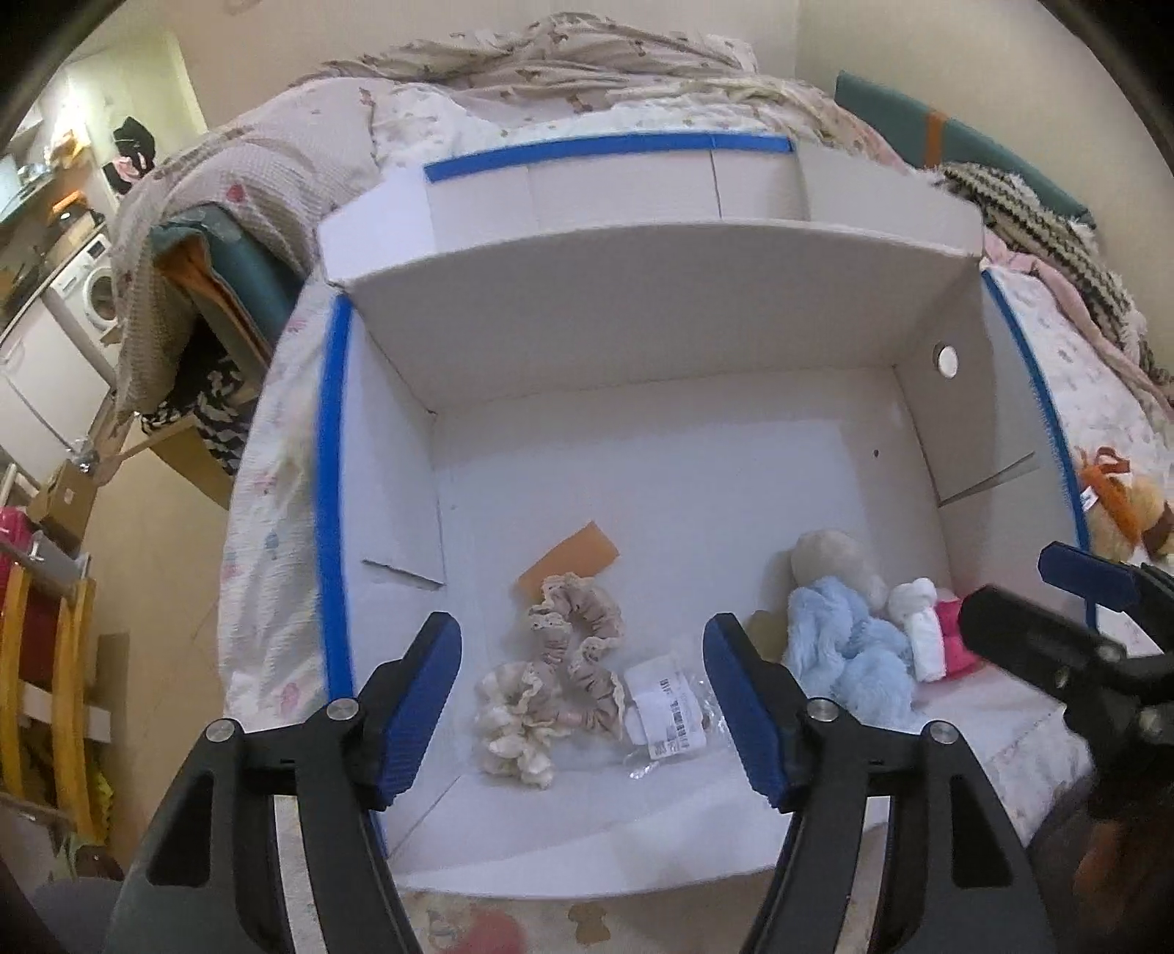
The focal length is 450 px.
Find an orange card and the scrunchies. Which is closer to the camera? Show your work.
Orange card: pixel (569, 562), depth ≈ 23.3 cm
Scrunchies: pixel (547, 687), depth ≈ 20.7 cm
Compare the depths: 20.7 < 23.3
Closer to the camera: scrunchies
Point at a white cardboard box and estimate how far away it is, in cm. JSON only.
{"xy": [661, 323], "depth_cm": 21.7}
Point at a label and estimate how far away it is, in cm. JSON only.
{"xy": [672, 709], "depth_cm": 20.9}
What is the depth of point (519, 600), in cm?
23.9
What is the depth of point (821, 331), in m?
0.229
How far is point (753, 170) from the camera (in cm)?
31.4
